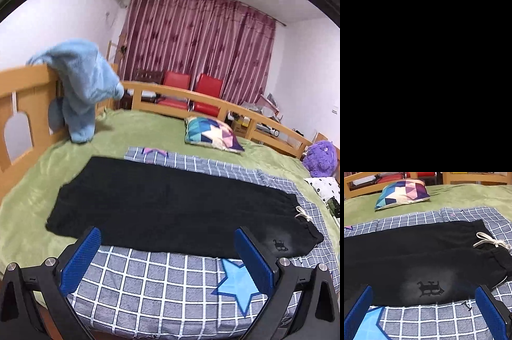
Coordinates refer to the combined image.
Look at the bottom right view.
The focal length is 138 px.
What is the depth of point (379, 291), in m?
0.357
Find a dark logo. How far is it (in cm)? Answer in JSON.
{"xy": [430, 288], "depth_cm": 35.4}
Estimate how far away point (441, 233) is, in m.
0.539
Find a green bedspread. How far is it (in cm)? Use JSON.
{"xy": [466, 194], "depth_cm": 89.4}
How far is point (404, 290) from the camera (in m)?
0.356
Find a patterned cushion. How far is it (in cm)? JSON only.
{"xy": [404, 194], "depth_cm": 83.7}
